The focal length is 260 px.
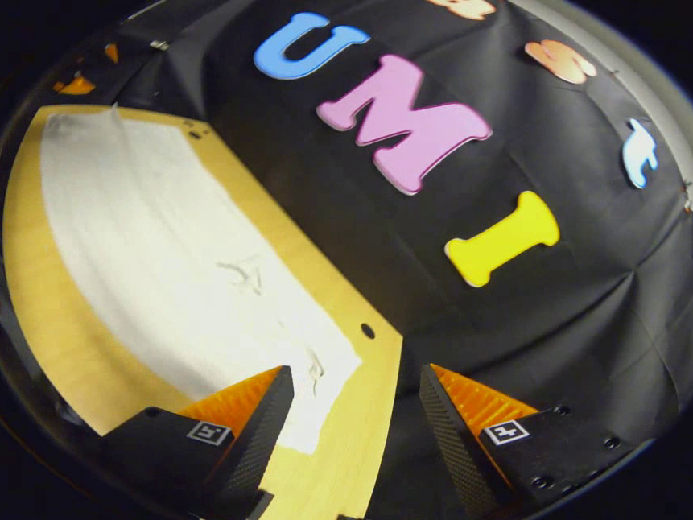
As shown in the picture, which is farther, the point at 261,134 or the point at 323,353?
the point at 261,134

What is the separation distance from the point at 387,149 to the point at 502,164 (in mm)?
308

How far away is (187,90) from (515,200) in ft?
3.85

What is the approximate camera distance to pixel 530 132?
46.5cm

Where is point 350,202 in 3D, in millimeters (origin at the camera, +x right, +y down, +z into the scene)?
(11, -184, 711)

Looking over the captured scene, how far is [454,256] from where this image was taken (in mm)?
679

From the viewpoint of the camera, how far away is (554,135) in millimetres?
441

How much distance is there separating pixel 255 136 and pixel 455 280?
31.83 inches

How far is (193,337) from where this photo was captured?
0.29m

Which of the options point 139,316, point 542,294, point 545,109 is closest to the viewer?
point 139,316

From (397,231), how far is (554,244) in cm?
47.2

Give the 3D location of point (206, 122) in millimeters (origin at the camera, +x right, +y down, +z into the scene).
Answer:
(-543, -590, 748)

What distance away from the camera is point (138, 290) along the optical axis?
259 millimetres

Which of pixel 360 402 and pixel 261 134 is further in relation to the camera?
pixel 261 134

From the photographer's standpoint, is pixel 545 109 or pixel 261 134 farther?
pixel 261 134

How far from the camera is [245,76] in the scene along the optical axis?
1.970 ft

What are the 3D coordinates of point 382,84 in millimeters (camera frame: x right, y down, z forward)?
(89, -526, 528)

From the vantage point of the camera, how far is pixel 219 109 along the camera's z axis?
0.69m

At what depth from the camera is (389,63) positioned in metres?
0.49

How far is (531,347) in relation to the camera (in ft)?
2.26

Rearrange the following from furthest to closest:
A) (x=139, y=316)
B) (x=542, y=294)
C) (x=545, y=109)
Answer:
(x=542, y=294)
(x=545, y=109)
(x=139, y=316)

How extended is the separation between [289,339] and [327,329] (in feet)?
0.44

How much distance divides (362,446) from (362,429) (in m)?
0.04
